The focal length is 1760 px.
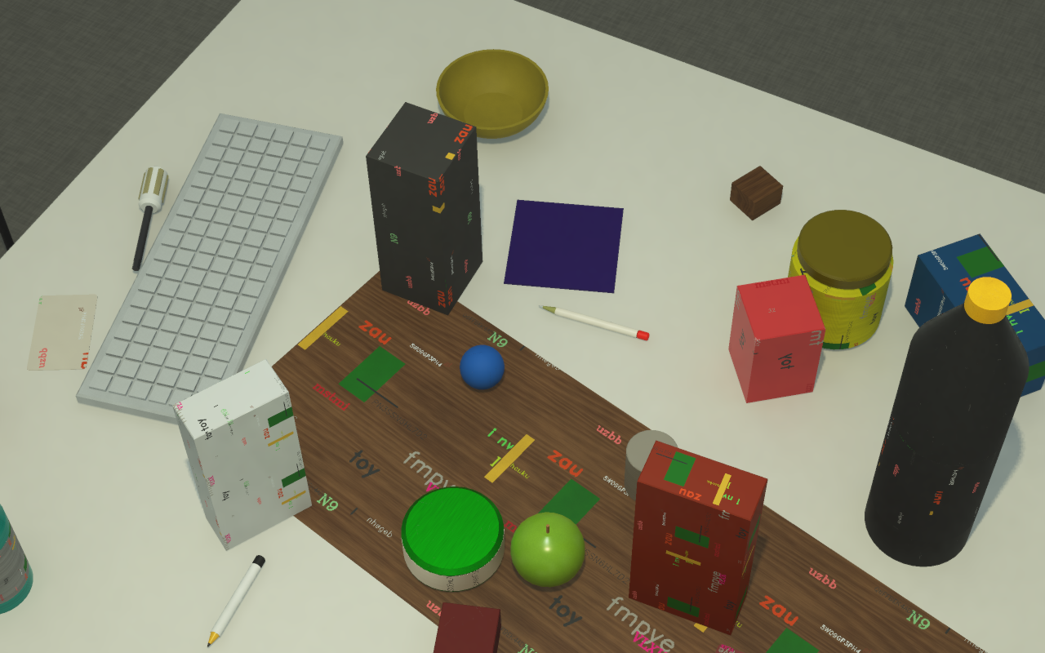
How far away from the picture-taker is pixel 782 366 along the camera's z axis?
153.1cm

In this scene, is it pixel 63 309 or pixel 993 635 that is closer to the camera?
pixel 993 635

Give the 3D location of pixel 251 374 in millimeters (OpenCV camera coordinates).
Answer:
(-213, 37, 1382)

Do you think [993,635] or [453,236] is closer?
[993,635]

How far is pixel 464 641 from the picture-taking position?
139.3 centimetres

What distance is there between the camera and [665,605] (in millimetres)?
1434

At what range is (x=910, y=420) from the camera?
52.45 inches

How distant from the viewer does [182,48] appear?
305.0 cm

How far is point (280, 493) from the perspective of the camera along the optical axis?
1.466 metres

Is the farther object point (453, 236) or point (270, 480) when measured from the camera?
point (453, 236)

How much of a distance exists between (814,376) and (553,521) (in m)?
0.285

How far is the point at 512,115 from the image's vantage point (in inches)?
70.02

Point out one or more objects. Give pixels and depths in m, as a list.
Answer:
- box [426, 206]: 1.517 m
- jar [845, 273]: 1.524 m

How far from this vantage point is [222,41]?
1855mm

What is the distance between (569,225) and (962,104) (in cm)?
145.8

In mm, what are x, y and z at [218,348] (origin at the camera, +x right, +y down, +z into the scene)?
(-274, 20, 1589)

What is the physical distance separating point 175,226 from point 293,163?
13.2 cm

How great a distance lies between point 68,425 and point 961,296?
2.603ft
